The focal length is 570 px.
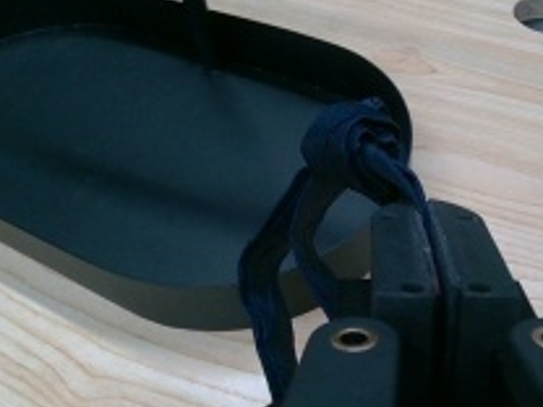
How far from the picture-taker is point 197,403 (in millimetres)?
200

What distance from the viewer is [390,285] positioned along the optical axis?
0.262 feet

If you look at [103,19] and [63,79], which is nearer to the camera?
[63,79]

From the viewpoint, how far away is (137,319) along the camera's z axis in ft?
0.75

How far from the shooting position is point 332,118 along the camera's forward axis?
0.13 meters

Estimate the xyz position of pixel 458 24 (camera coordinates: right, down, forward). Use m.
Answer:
(0.115, -0.110, 0.339)

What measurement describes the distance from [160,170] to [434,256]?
209 mm

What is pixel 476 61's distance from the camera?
31.0 cm

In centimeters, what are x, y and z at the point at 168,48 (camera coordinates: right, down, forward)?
(-5.8, -9.1, 35.3)

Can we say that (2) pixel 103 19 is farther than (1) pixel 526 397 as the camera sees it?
Yes

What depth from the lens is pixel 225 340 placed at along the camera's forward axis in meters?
0.21

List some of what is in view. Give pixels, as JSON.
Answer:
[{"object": "dark blue knotted cord", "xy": [351, 163]}]

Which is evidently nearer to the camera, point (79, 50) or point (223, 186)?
point (223, 186)

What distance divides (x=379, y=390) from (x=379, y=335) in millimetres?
11

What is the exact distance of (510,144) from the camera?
0.26 meters

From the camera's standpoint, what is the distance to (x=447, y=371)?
0.08m

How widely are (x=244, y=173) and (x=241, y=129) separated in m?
0.03
